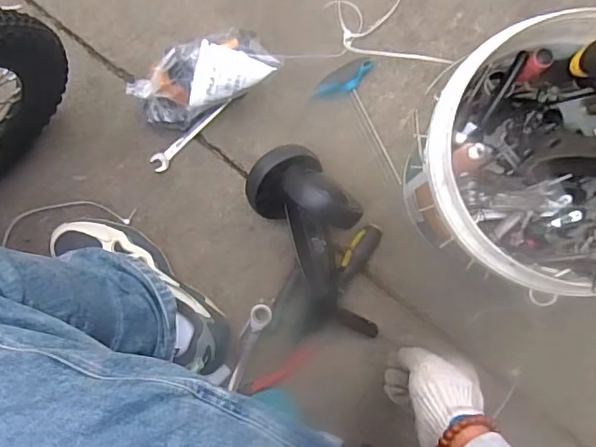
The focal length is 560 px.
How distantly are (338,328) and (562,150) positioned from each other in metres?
0.349

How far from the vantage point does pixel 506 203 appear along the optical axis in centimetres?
75.0

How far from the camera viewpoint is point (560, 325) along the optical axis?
2.592ft

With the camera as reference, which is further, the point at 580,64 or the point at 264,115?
the point at 264,115

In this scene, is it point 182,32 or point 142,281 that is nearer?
point 142,281

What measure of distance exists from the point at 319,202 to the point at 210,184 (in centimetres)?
19.9

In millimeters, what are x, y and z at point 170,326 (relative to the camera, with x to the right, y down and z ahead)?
(-150, 118, 621)

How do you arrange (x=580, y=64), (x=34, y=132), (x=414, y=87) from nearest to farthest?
(x=580, y=64)
(x=34, y=132)
(x=414, y=87)

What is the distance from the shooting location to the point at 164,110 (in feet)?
2.477

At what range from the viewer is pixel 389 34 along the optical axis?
0.810 meters

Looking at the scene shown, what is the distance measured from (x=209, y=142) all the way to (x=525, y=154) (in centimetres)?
42.0

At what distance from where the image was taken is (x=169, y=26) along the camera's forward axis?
32.12 inches

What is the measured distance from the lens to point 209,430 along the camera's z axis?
1.213ft

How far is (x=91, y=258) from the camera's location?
0.650 metres

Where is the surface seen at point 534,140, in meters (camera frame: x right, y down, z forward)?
(0.298, -0.106, 0.772)

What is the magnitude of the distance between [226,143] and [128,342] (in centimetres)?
35.7

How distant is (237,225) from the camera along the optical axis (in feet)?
2.605

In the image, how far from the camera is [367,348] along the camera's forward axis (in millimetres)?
771

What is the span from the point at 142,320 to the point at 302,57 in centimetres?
44.4

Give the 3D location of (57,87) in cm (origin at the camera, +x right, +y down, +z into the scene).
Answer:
(-30.8, -17.3, 67.6)

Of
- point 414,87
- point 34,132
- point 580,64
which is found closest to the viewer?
point 580,64

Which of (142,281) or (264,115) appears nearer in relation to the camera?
(142,281)

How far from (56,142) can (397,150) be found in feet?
1.618
